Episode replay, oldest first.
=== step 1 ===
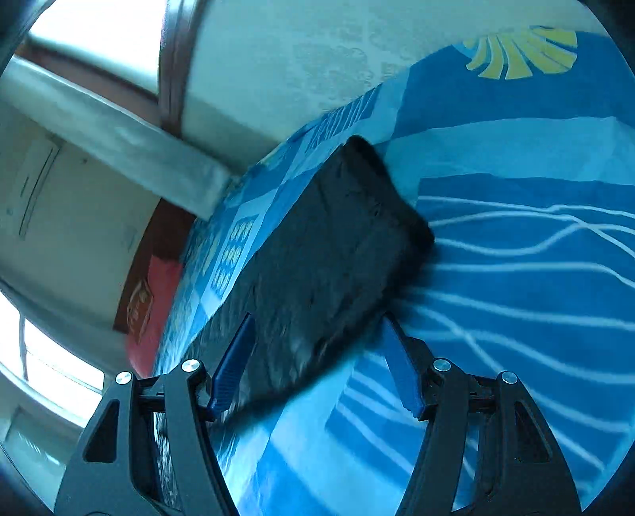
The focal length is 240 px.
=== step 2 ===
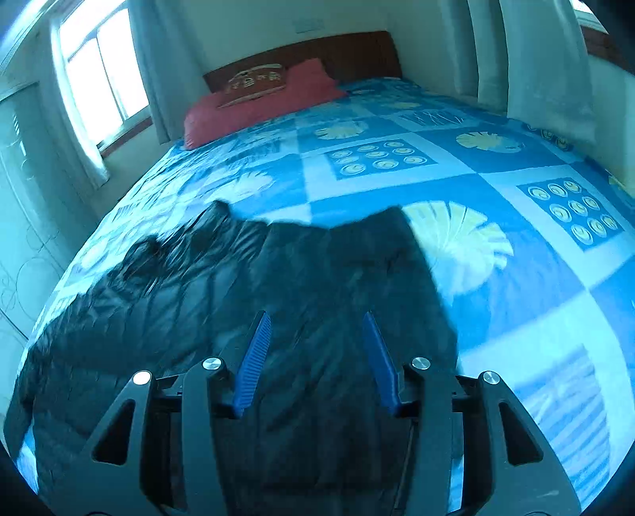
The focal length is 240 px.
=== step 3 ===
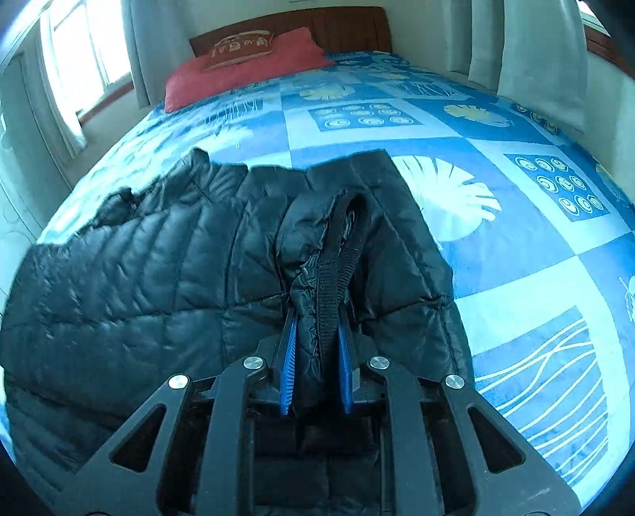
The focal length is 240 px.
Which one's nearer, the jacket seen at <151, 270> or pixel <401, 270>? Closer: pixel <401, 270>
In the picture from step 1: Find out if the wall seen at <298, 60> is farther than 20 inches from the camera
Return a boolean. false
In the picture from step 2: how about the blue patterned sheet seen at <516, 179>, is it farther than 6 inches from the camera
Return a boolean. true
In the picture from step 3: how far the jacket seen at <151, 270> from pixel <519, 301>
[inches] Around 10.6 inches.
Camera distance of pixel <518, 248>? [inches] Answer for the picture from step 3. Looks like 6.0 inches.
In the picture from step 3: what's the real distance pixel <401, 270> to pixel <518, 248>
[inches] 5.0 inches
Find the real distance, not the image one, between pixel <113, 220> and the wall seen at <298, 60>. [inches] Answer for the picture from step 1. 73.3 inches or so.
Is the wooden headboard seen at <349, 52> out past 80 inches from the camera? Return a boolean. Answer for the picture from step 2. false
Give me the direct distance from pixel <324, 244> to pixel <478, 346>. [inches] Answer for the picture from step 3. That's roughly 4.4 inches.
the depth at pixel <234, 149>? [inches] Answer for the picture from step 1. 20.2 inches, roughly.
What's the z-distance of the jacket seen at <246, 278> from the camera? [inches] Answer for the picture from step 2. It's 8.6 inches away.
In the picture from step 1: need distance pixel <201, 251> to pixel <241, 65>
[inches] Approximately 28.1 inches.
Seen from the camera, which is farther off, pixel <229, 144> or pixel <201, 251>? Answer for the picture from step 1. pixel <201, 251>
